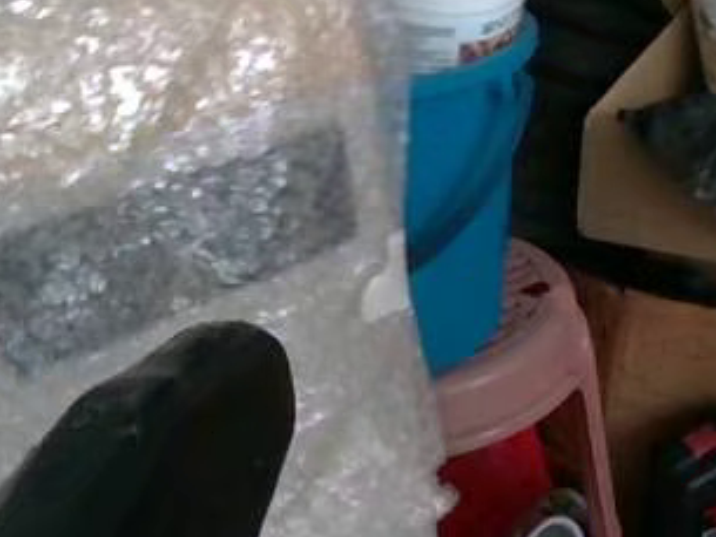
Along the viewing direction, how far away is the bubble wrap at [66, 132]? Roughly 32.3 centimeters
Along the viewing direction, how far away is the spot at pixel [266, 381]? Roughly 10.2 centimeters
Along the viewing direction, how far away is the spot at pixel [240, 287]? Roughly 36.9 centimeters
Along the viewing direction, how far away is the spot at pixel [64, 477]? Roughly 7.1 centimeters
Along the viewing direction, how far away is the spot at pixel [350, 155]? Roughly 38.6 centimeters
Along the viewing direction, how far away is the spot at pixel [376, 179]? Roughly 39.6 centimeters
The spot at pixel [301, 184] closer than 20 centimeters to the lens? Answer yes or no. No
